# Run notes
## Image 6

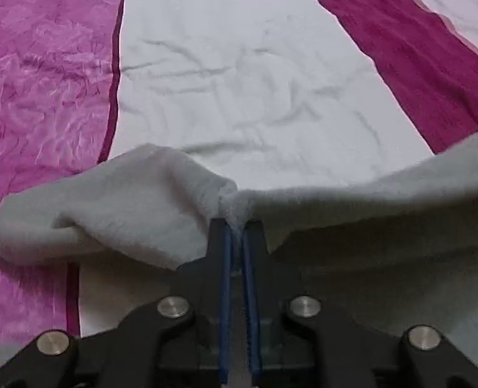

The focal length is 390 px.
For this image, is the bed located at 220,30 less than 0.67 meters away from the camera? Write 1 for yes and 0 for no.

1

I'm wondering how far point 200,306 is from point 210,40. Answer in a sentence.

It comes to 0.396 meters.

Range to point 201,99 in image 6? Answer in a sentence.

I'd estimate 0.355 meters.

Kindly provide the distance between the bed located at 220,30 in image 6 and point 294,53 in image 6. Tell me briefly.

Around 0.099 meters.

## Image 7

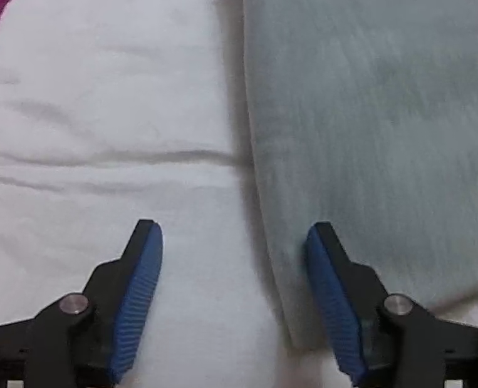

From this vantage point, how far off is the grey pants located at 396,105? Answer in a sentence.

The camera is 0.141 meters from the grey pants located at 396,105.

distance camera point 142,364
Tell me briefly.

0.113 meters or so.

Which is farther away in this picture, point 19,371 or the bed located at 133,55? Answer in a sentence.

My answer is the bed located at 133,55.

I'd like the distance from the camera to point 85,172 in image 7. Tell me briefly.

Approximately 0.140 meters.

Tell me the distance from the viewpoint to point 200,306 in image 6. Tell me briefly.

Around 0.079 meters.

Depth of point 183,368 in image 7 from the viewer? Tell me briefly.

About 0.115 meters from the camera.

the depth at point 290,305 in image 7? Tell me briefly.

Close to 0.124 meters.

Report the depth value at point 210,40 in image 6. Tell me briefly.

Approximately 0.419 meters.

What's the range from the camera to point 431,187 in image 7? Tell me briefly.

Depth: 0.133 meters.

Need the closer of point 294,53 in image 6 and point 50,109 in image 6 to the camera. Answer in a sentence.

Point 50,109 in image 6 is nearer the lens.

